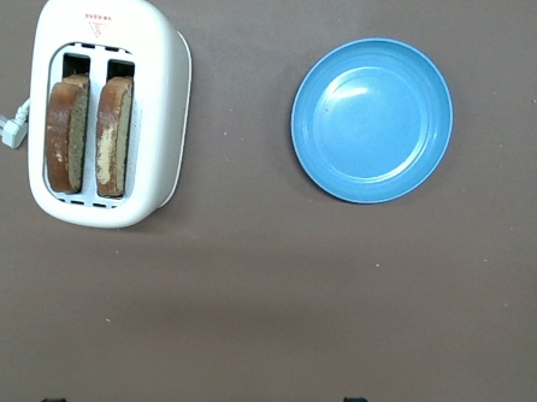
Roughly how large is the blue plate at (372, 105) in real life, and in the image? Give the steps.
Physical size ≈ 19.7 cm
Edge pixels: (372, 39), (372, 202)
Size in pixels = 202 − 39 = 163 px
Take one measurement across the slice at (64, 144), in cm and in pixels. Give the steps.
Physical size ≈ 10.2 cm
Edge pixels: (60, 191), (70, 76)
Size in pixels = √((70 − 60)² + (191 − 76)²) = 115 px
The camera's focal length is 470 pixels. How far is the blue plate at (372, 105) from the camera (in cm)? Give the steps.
Distance = focal length × physical size ÷ size in pixels = 470 × 19.7 ÷ 163 = 56.8 cm
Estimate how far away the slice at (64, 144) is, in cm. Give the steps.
Distance = focal length × physical size ÷ size in pixels = 470 × 10.2 ÷ 115 = 41.7 cm
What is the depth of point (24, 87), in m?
0.58
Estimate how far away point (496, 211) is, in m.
0.61
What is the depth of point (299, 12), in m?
0.56
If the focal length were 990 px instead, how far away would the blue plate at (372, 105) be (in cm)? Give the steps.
Distance = focal length × physical size ÷ size in pixels = 990 × 19.7 ÷ 163 = 119.7 cm
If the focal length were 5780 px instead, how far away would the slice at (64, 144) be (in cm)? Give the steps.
Distance = focal length × physical size ÷ size in pixels = 5780 × 10.2 ÷ 115 = 512.7 cm
